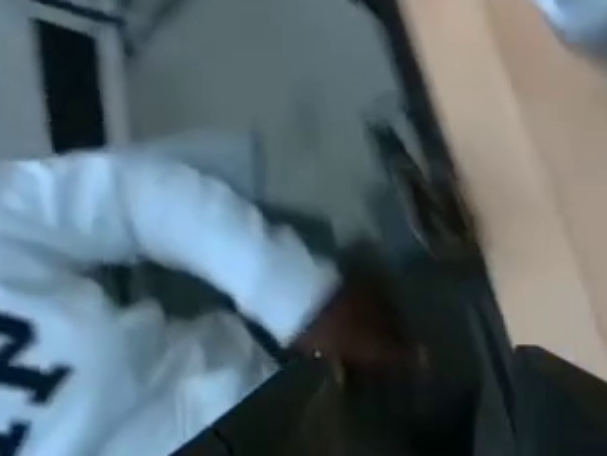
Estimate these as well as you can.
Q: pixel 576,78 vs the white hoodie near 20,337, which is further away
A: the white hoodie near 20,337
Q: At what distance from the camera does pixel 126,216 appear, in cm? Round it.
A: 60 cm
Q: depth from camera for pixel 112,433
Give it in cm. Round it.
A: 57 cm
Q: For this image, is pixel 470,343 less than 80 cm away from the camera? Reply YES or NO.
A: YES
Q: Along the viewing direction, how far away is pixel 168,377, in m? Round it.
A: 0.61 m
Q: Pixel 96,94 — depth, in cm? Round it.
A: 243 cm
